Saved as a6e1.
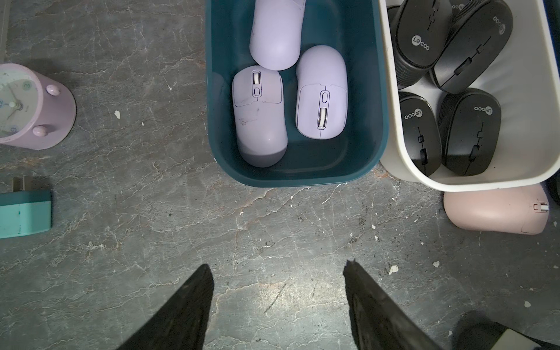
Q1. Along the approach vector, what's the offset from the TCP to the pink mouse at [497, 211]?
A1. 100 mm

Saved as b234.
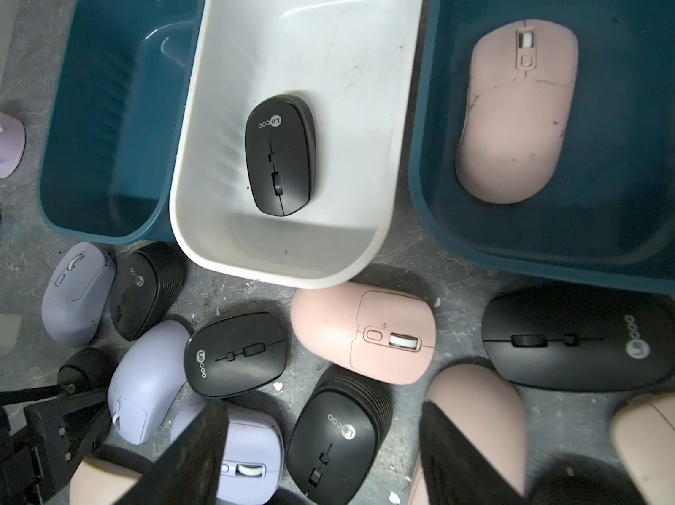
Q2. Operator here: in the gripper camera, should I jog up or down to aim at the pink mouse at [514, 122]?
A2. up

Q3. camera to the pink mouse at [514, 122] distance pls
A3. 168 mm

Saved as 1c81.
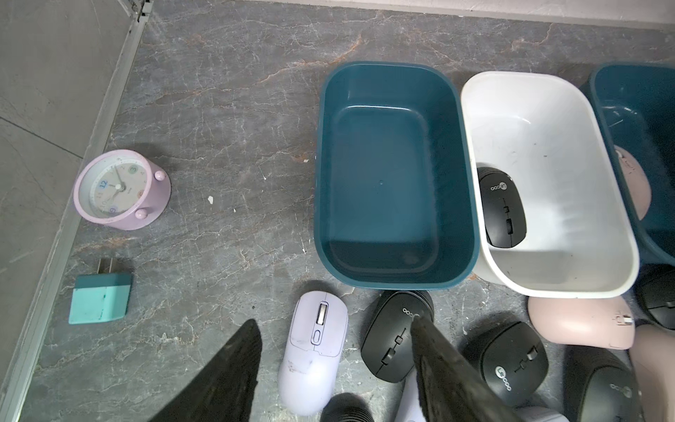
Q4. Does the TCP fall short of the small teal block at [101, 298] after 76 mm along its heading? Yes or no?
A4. yes

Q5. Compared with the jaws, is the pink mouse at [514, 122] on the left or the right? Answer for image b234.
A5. right

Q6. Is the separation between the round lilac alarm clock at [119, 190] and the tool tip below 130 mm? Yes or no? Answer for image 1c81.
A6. no

